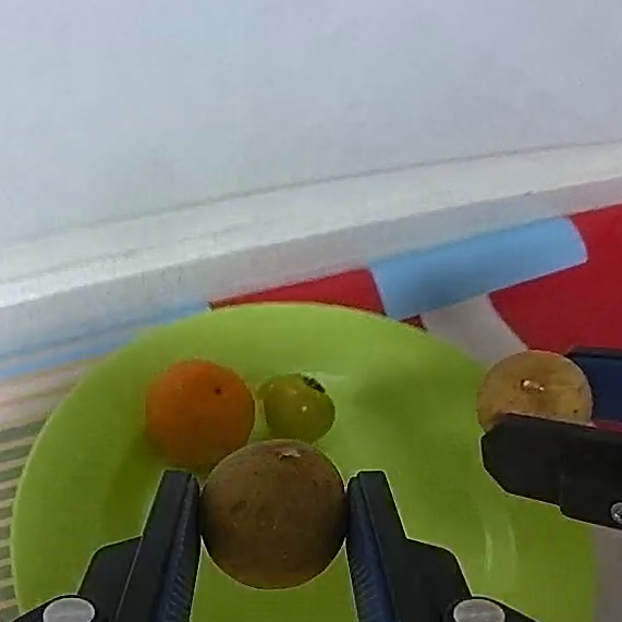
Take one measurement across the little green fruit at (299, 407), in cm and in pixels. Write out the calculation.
Real size ≈ 2.6 cm
Edge pixels: (265, 417), (330, 399)
Apparent size = √((330 − 265)² + (417 − 399)²) = 67 px
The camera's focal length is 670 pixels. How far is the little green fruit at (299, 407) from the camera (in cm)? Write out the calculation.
Distance from the camera = focal length × real size / apparent size = 670 × 2.6 / 67 = 26.0 cm
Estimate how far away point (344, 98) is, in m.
0.29
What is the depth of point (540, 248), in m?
0.38
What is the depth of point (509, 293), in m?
0.36
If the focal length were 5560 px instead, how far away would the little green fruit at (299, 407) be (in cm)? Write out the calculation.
Distance from the camera = focal length × real size / apparent size = 5560 × 2.6 / 67 = 215.8 cm
